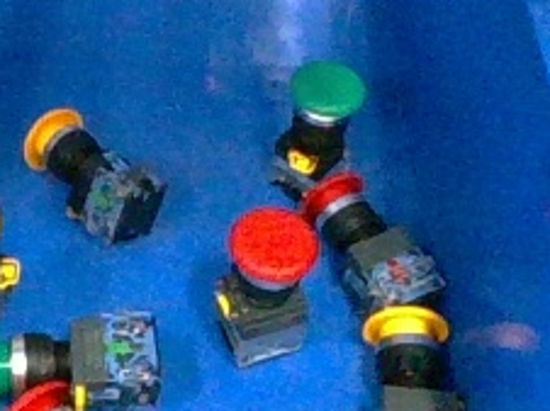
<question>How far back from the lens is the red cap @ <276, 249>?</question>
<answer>Looks like 428 mm.</answer>
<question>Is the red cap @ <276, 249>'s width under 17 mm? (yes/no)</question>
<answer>no</answer>
